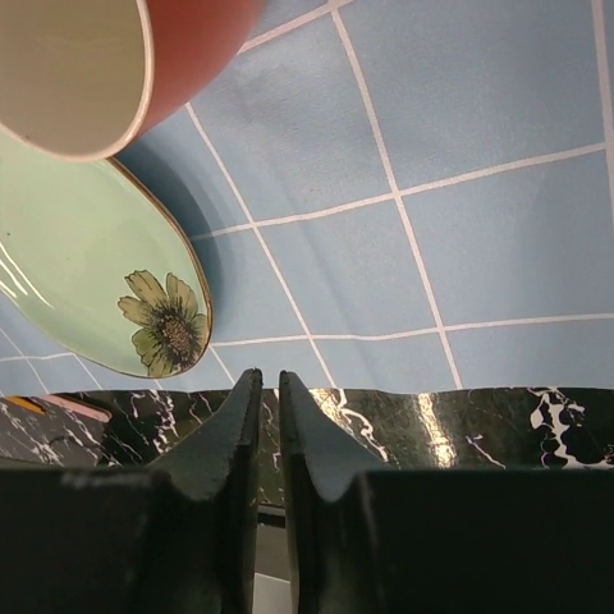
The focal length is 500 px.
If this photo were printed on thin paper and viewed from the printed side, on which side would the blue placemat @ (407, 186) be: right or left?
right
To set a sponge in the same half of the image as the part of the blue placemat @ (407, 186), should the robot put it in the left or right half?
right
